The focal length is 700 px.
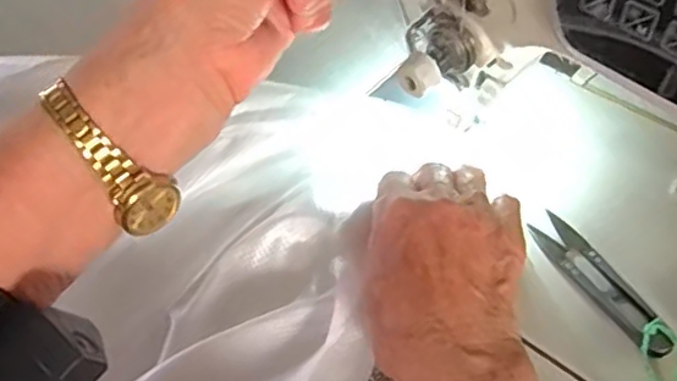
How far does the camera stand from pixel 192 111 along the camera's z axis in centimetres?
27.7

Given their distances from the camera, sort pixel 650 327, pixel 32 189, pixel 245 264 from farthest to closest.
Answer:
1. pixel 245 264
2. pixel 650 327
3. pixel 32 189

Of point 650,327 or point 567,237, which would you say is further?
point 567,237

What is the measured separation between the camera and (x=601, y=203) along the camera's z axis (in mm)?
392

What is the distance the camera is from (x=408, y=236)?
0.319m

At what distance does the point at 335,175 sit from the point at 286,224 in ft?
0.233

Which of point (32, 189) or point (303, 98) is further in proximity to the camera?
point (303, 98)

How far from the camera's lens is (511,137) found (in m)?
0.428

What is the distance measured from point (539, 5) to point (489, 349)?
14.0cm

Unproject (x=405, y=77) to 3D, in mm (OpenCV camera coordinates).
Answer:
(28, -47, 299)

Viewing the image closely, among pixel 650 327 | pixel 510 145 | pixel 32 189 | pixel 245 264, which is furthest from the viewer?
pixel 510 145

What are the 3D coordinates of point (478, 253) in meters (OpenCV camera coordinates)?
(0.065, 0.029, 0.321)

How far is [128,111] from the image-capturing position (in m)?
0.262

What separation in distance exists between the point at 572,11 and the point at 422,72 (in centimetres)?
6.6

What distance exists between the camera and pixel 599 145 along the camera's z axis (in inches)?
16.38

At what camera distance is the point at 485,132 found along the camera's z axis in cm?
43.0

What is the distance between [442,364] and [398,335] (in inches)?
0.95

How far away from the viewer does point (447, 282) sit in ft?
1.010

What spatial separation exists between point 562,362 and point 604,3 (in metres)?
0.176

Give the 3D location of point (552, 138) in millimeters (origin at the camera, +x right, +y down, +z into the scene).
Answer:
(130, -31, 423)

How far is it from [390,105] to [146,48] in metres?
0.215

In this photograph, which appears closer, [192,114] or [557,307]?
[192,114]

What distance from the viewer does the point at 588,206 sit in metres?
0.391
